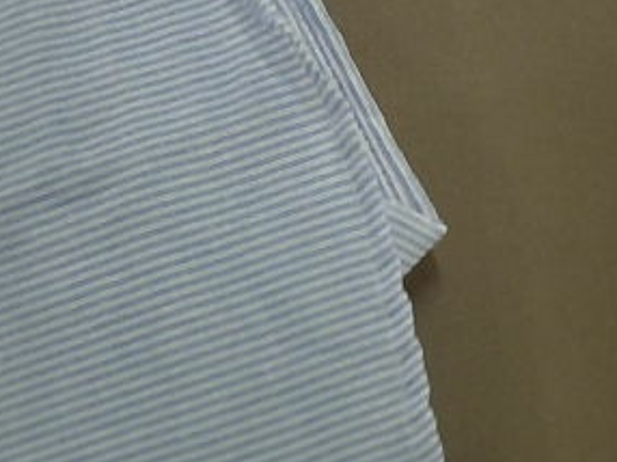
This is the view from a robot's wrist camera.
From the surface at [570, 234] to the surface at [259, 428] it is 8.7 centimeters.
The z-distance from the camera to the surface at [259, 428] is 22.0 centimeters.
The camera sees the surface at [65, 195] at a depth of 23.8 centimeters.
